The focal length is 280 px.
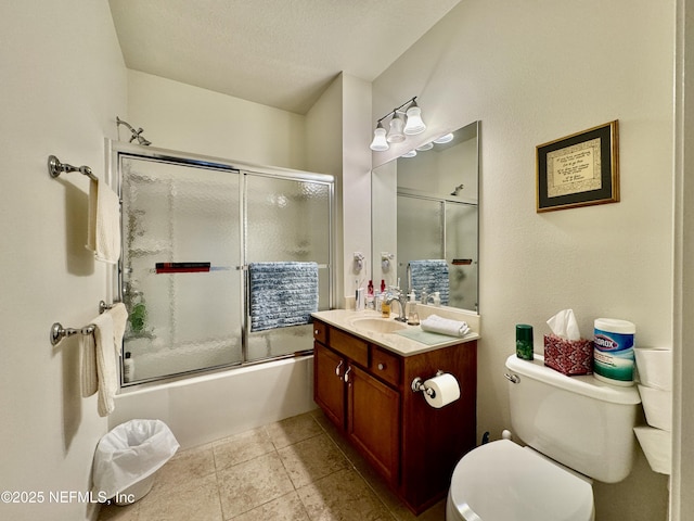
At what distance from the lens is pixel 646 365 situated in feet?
2.89

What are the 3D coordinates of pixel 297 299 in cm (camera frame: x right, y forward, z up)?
(-38, 214, -30)

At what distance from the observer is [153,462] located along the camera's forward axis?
53.7 inches

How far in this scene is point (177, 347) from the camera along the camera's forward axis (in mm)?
1845

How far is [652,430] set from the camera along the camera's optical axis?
2.85 ft

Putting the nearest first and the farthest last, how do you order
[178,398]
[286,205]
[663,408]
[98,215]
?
[663,408], [98,215], [178,398], [286,205]

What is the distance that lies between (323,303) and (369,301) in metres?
0.39

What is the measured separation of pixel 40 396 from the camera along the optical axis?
0.82 m

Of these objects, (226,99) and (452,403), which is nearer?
(452,403)

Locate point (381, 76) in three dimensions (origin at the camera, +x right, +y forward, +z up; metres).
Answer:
(0.26, 2.16, 1.42)

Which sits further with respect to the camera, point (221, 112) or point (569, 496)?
point (221, 112)

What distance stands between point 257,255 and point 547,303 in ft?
5.83

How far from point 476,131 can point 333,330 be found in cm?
139

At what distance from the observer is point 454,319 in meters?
1.59

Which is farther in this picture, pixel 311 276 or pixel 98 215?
pixel 311 276

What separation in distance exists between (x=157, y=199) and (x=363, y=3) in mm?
1672

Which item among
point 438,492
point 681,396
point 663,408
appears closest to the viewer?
point 681,396

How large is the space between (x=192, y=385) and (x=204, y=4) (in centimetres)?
224

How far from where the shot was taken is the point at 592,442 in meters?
0.94

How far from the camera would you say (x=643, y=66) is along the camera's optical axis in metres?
0.94

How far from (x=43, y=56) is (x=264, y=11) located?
120 cm

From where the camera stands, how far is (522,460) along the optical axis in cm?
104

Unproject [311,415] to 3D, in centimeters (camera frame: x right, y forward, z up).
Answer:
(-27, 210, -117)
